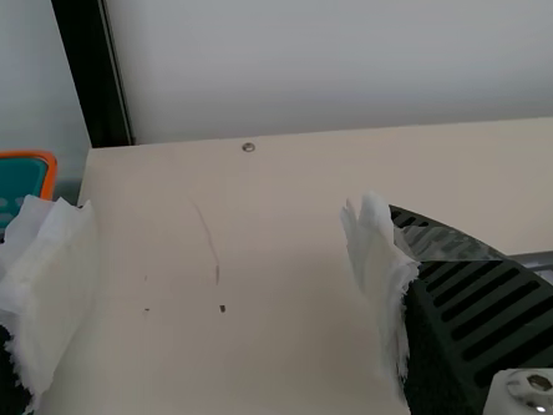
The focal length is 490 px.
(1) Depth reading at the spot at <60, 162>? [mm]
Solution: 582 millimetres
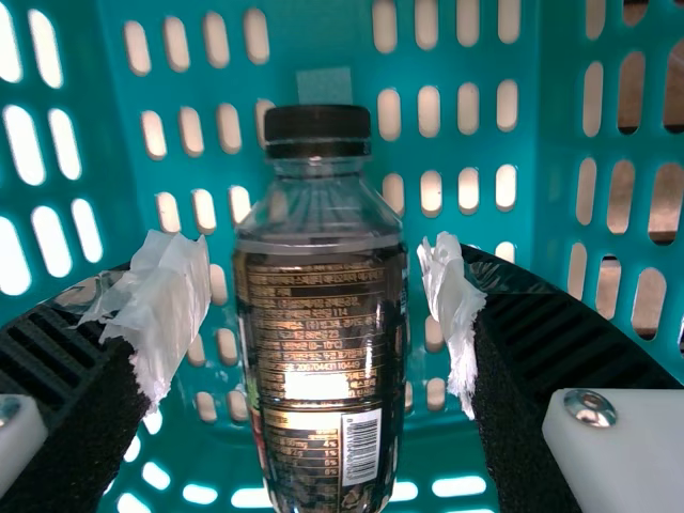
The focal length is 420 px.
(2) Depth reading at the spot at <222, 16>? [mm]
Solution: 179 millimetres
